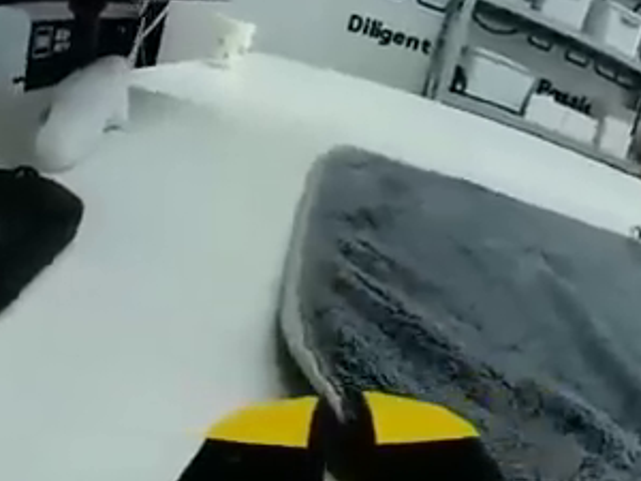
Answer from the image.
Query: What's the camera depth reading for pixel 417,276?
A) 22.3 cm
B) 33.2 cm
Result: A
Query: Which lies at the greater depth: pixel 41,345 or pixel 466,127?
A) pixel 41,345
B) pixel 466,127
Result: B
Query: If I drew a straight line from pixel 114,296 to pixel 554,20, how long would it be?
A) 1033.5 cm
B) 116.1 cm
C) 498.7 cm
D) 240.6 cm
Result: D
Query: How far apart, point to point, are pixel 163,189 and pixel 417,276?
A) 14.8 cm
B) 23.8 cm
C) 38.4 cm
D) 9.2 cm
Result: A
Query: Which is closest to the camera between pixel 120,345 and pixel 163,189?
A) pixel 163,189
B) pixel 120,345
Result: B
